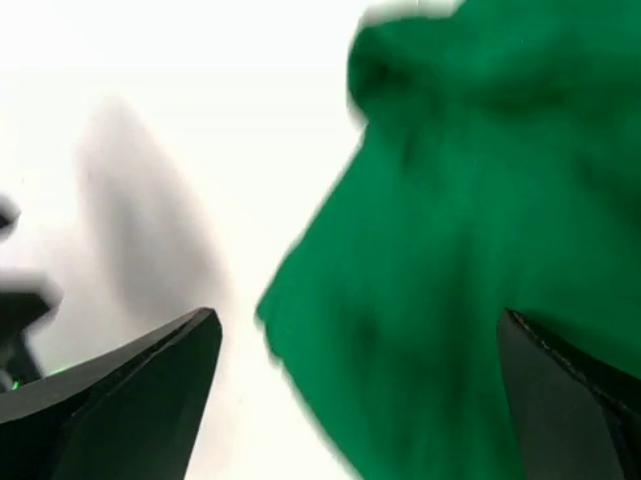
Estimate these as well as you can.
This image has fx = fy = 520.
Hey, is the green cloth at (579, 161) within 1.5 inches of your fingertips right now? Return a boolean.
False
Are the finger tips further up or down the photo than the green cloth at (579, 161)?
Down
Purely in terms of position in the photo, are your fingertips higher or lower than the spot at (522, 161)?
Lower
